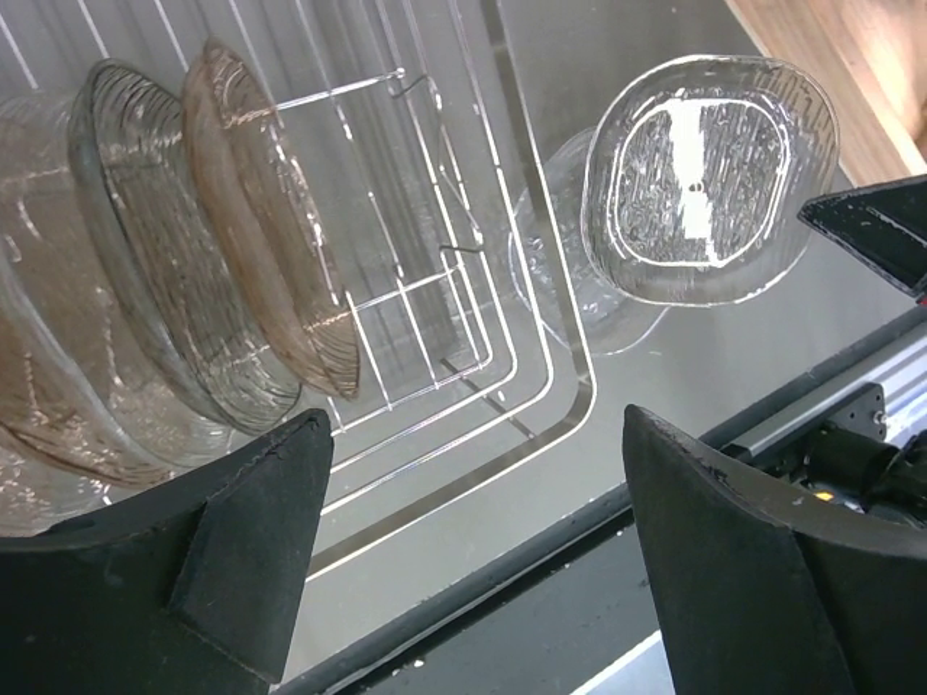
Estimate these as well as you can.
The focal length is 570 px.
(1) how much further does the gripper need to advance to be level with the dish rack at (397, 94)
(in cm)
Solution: About 23.5 centimetres
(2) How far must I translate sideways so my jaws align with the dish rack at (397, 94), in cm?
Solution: Left by 4.5 centimetres
